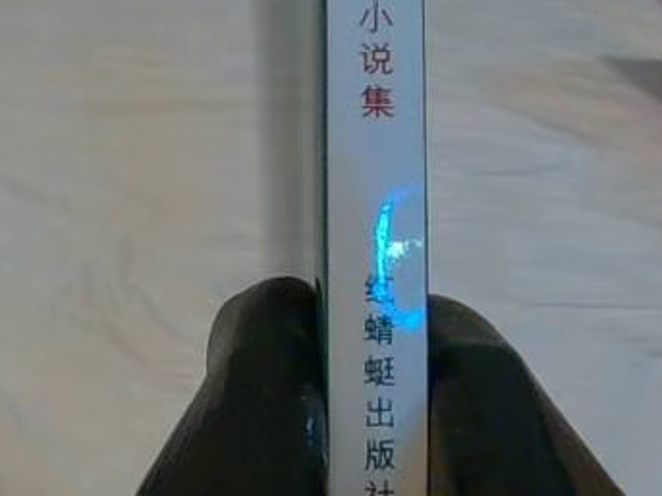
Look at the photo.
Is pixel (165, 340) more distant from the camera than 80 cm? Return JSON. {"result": false}
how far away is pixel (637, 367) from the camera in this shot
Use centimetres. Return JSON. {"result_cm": 33.0}
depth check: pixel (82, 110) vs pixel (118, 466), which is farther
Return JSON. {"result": "pixel (82, 110)"}
